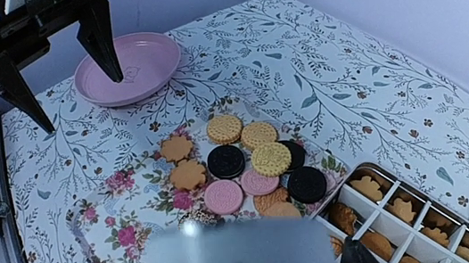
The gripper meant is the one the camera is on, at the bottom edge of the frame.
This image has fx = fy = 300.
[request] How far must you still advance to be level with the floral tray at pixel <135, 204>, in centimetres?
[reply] Looks like 17.2 centimetres.
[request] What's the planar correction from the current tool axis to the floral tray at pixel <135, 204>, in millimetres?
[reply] You'd move 171 millimetres left and 159 millimetres down.
